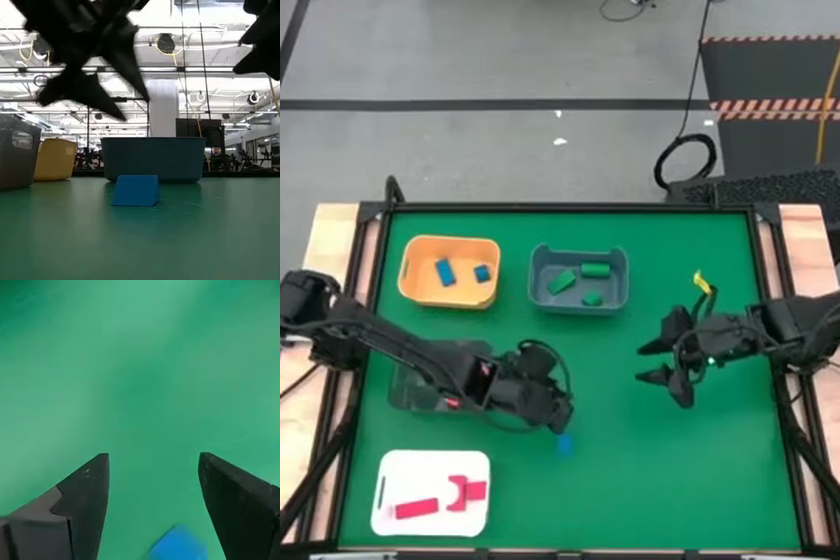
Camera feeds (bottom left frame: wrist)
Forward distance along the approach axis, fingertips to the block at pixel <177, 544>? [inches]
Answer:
2.5 inches forward.
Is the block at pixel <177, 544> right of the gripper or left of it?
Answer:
For the block at pixel <177, 544>, it's right.
